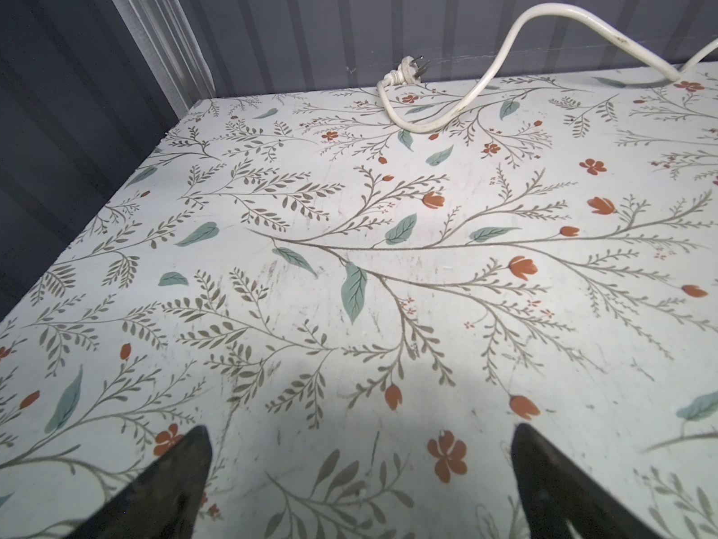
Query: depth from camera for the surface at [628, 227]
(Unit: centimetres)
Result: 18.1
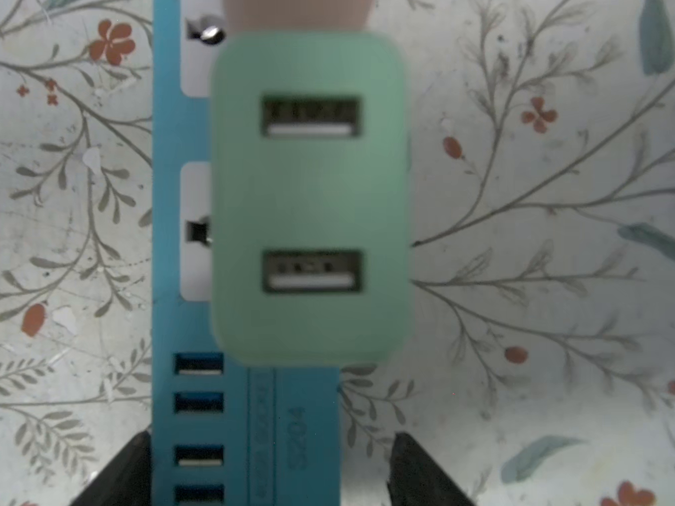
Query: depth from camera for the surface at [562, 32]
(Unit: centimetres)
Result: 13.9
